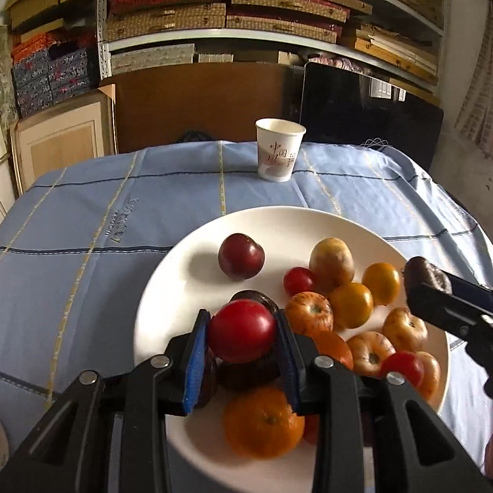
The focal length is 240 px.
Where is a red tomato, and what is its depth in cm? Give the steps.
Pixel: (241, 332)
Edges: (215, 354), (268, 310)
Span in the image = sqrt((268 - 215)^2 + (354 - 310)^2) = 69 px
Real span: about 3.2 cm
Distance = focal length * real span / span in the image = 240 * 3.2 / 69 = 11.1 cm
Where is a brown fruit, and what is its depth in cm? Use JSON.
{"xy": [332, 267], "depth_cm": 18.5}
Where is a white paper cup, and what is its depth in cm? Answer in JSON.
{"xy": [280, 138], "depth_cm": 29.5}
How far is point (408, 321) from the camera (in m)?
0.15
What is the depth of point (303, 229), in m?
0.25
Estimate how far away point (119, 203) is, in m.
0.30
